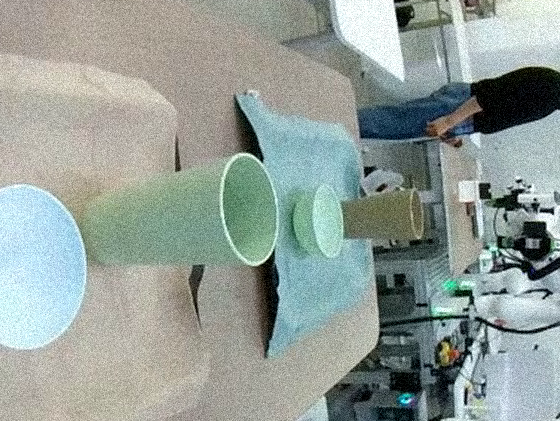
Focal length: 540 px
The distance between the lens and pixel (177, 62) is 71.6 centimeters.
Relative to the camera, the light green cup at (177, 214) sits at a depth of 42.1 centimeters.
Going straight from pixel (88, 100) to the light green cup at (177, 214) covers 18.6 centimeters.
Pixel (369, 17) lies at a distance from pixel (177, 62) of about 103.5 centimeters.
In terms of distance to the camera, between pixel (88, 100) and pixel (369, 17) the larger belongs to pixel (369, 17).
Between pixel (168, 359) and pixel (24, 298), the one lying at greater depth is pixel (168, 359).
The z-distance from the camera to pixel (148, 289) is 56.9 centimeters.
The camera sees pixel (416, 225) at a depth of 94.9 centimeters.
